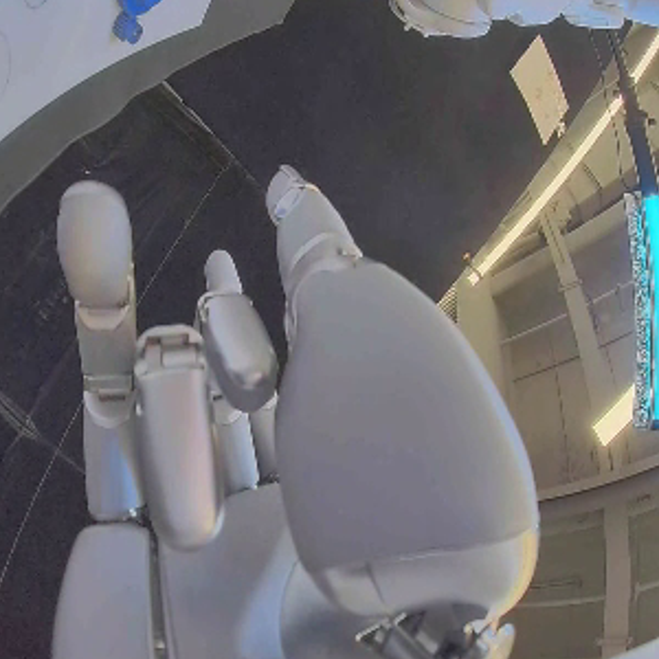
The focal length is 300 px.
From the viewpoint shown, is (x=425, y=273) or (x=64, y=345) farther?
(x=425, y=273)

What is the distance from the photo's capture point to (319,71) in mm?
808

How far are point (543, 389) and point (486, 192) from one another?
7.044 feet

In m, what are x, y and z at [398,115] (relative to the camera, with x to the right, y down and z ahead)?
(0.245, -0.583, 0.895)

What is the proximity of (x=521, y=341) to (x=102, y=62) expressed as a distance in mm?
3269

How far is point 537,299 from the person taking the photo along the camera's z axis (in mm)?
2537

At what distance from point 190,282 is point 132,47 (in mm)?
594

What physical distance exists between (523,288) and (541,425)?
1078mm

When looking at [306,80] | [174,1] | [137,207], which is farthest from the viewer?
[306,80]

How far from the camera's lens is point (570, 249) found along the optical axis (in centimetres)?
241.0

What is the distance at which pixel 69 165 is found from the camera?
495 millimetres

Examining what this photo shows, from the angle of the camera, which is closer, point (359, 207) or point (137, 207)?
point (137, 207)

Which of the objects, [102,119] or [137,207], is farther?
[137,207]

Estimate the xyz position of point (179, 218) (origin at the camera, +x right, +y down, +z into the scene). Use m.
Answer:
(-0.418, -0.244, 0.732)

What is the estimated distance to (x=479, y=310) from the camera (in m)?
2.452

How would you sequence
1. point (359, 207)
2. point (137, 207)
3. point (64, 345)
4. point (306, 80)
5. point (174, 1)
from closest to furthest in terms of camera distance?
1. point (174, 1)
2. point (64, 345)
3. point (137, 207)
4. point (306, 80)
5. point (359, 207)

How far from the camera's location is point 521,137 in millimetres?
940

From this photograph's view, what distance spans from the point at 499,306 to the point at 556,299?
1.938 ft

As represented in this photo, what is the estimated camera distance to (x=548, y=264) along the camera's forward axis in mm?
2495

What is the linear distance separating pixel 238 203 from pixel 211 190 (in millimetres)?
91

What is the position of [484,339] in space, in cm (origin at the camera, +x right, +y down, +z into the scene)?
(135.3, 8.3, 240.2)

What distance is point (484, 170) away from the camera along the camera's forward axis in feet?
3.283

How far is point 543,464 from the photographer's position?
83.93 inches
